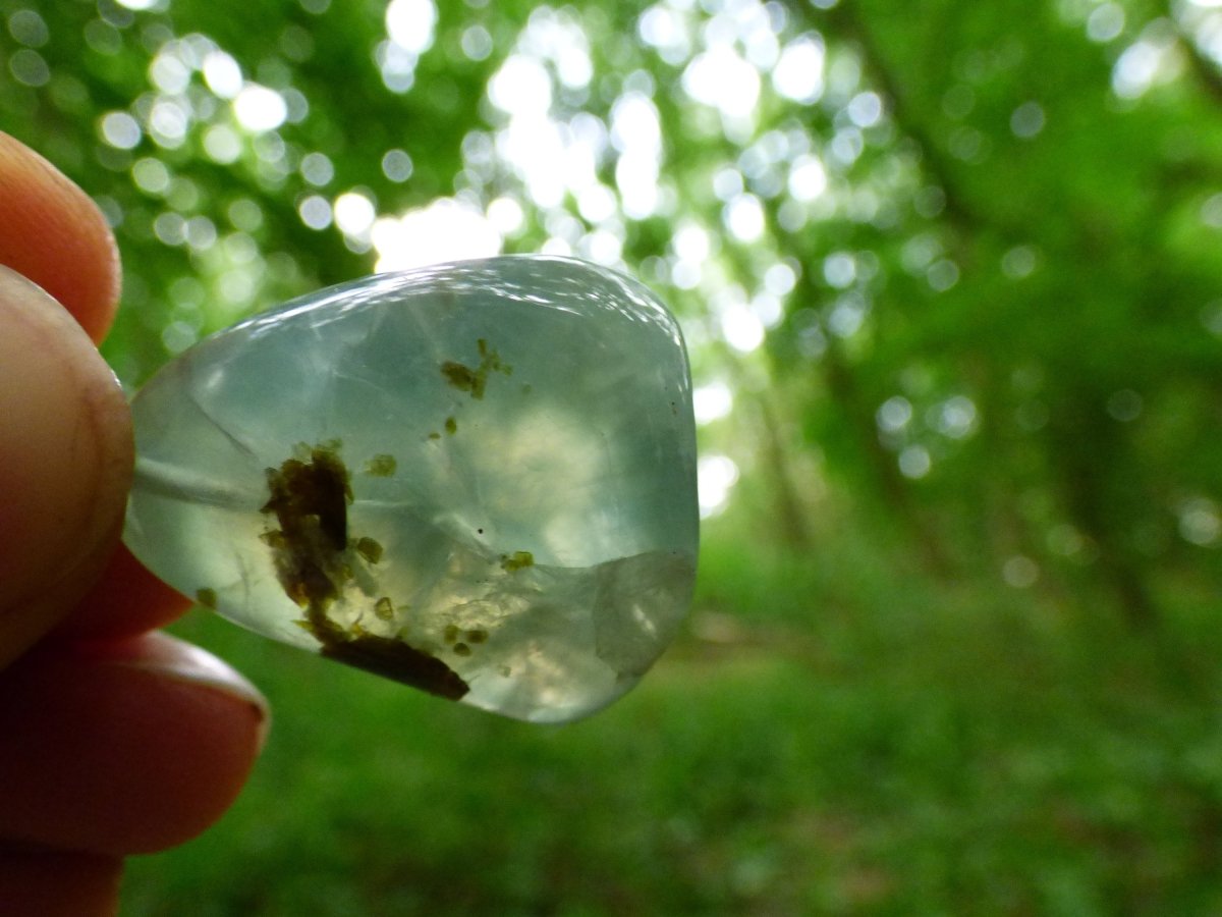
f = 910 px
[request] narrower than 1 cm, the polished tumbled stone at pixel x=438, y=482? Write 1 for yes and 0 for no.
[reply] 0
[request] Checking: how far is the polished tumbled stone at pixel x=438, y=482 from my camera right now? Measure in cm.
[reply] 4.3 cm.
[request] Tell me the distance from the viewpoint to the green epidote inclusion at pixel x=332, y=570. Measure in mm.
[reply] That's 44 mm.
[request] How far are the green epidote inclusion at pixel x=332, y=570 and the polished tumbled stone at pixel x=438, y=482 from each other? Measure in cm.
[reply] They're about 0.7 cm apart.
